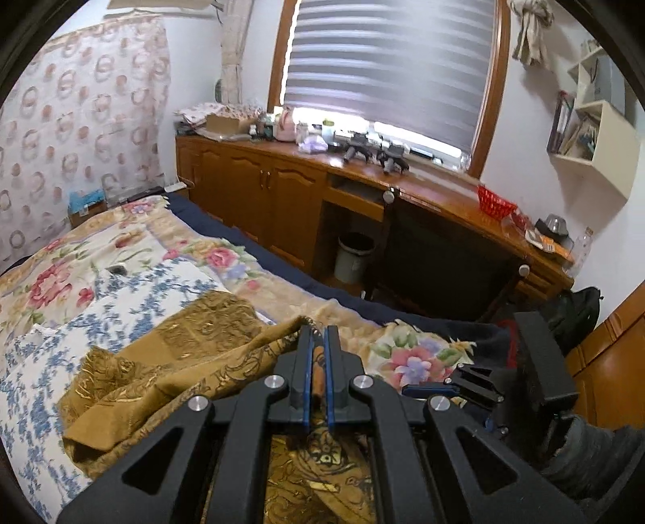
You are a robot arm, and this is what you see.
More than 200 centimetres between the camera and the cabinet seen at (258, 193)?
Nope.
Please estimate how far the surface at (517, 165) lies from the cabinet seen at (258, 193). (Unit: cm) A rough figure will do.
152 centimetres.
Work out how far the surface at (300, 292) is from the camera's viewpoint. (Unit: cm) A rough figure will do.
78 centimetres.
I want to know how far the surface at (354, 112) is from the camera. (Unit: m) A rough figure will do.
1.36 metres.
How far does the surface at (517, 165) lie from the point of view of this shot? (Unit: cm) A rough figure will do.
92 centimetres.
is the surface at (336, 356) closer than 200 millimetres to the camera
Yep.
